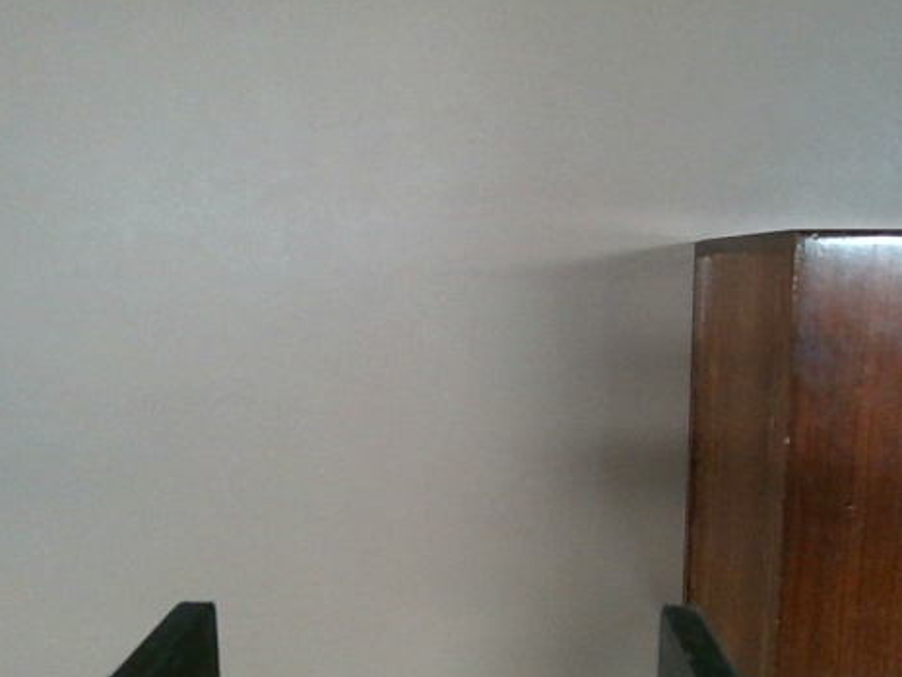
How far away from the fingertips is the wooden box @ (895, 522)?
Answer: Looks like 344 millimeters.
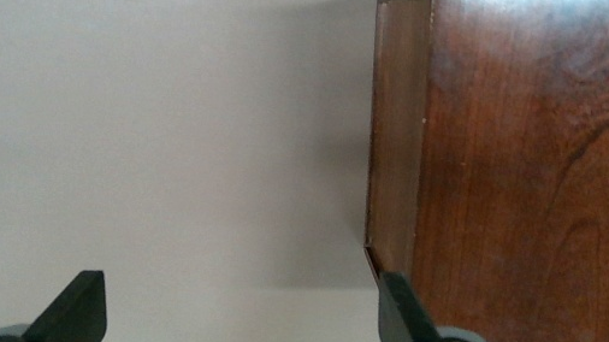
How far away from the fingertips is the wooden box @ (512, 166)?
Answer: Looks like 324 millimeters.
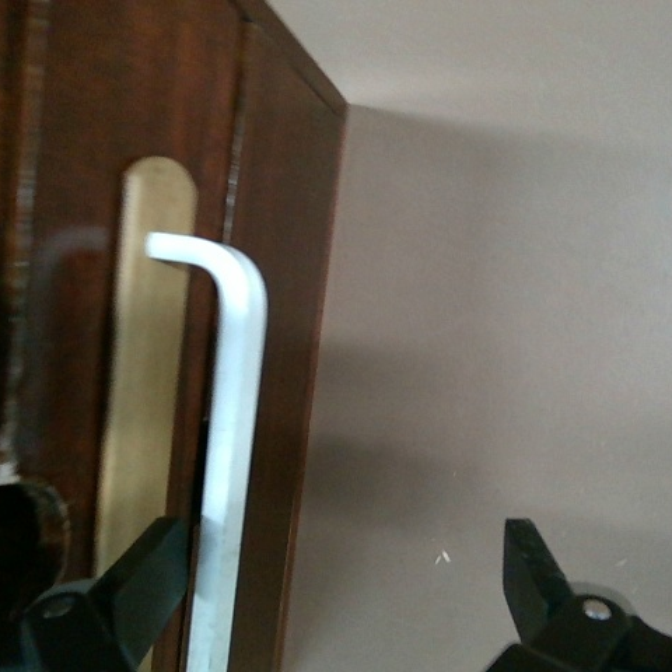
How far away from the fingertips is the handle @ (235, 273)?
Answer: Looks like 87 millimeters.
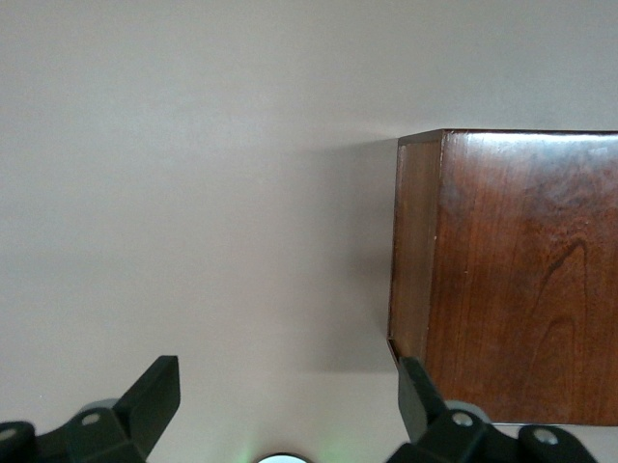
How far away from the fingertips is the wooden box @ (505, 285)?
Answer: Looks like 331 millimeters.
